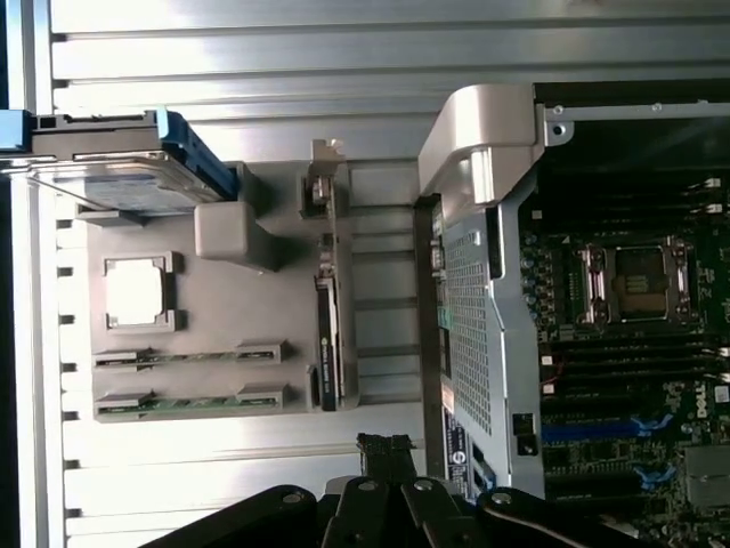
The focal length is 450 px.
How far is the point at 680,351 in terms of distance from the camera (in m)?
0.362

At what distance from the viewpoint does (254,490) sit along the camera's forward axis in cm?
36.5

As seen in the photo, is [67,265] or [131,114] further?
[67,265]

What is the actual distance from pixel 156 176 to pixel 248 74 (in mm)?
170

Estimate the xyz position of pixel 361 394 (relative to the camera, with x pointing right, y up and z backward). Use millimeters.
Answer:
(-3, -95, -372)

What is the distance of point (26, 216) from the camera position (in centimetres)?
37.3

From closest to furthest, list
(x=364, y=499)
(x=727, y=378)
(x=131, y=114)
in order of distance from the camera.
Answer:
1. (x=364, y=499)
2. (x=131, y=114)
3. (x=727, y=378)

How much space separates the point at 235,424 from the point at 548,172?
0.326 m

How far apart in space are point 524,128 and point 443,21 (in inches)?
9.06

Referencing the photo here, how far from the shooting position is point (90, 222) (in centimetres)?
34.4

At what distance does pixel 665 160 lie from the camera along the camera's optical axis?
33.9cm

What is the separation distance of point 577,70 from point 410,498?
40.7 centimetres

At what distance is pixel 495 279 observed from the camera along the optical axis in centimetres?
22.8

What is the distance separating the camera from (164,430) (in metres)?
0.367

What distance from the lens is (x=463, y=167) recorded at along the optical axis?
9.50 inches

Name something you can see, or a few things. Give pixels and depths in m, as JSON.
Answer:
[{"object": "open computer case", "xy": [484, 160], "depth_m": 0.219}, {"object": "thin dark card", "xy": [327, 343], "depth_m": 0.297}, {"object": "silver hard drive", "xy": [127, 184], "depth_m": 0.270}, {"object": "processor socket", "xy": [635, 279], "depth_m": 0.363}, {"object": "square silver processor", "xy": [136, 290], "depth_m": 0.354}, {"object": "grey holder block", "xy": [217, 309], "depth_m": 0.368}]

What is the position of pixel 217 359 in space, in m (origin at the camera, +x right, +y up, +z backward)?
(-0.119, -0.065, -0.363)
